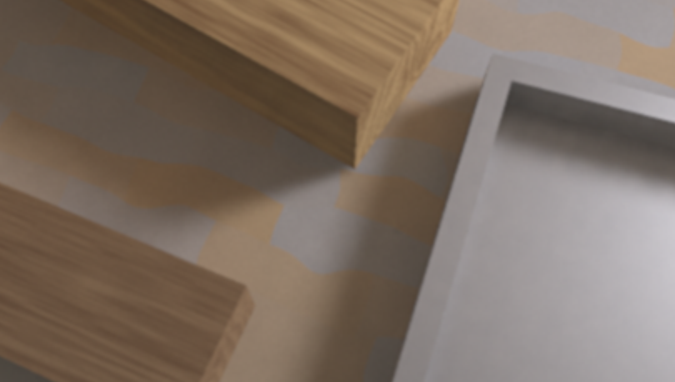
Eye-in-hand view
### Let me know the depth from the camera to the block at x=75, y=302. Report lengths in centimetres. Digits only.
12.7

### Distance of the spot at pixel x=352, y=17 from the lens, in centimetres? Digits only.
14.4

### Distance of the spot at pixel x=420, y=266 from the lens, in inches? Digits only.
5.8

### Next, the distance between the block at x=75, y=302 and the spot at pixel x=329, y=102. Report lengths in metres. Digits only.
0.065

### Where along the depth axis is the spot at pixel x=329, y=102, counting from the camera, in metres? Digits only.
0.137

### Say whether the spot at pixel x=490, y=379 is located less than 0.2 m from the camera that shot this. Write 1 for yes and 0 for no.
1

